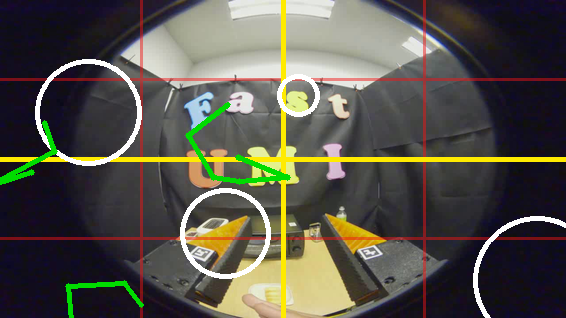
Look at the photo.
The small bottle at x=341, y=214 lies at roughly 71 centimetres from the camera.
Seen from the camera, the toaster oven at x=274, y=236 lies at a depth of 49 centimetres.
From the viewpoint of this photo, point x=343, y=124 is 116 centimetres away.
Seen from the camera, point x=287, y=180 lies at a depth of 100 centimetres.
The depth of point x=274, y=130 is 108 centimetres.
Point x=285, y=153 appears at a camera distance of 106 centimetres.
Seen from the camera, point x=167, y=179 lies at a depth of 82 centimetres.
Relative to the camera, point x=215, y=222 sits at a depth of 65 centimetres.
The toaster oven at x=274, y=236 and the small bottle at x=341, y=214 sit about 41 centimetres from each other.
